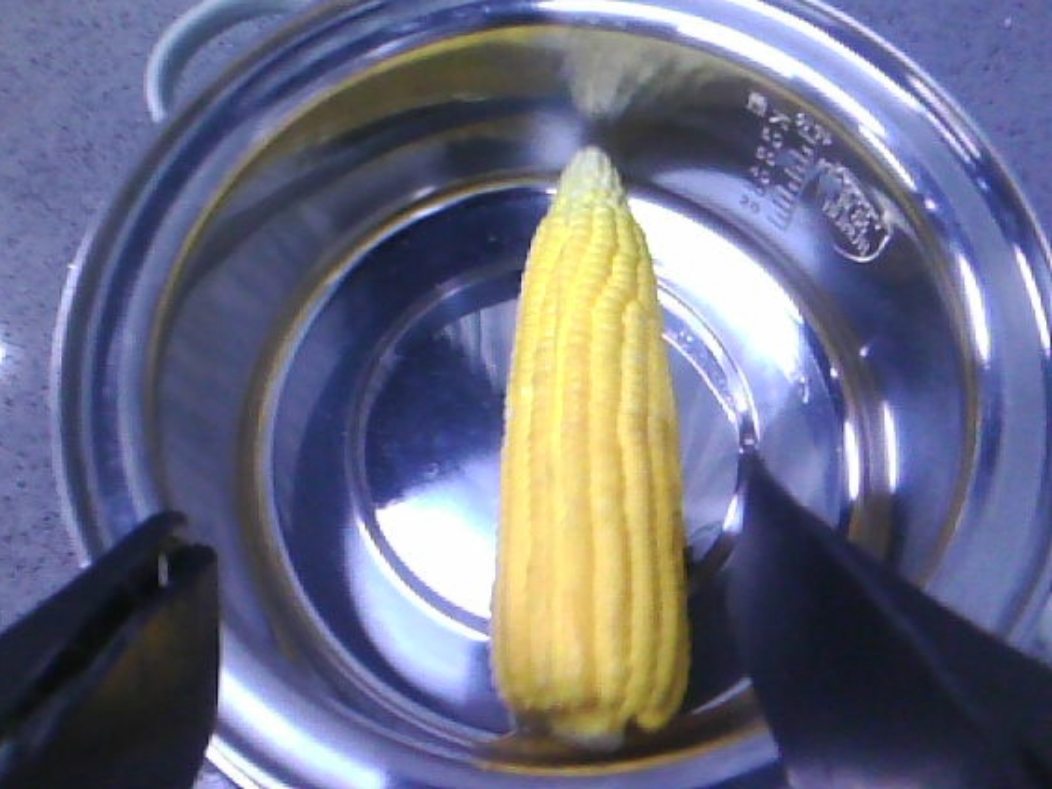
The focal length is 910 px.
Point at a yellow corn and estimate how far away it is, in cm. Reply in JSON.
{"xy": [591, 492], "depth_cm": 23.1}
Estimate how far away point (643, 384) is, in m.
0.25
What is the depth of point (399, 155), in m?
0.29
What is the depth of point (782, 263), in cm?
28.3
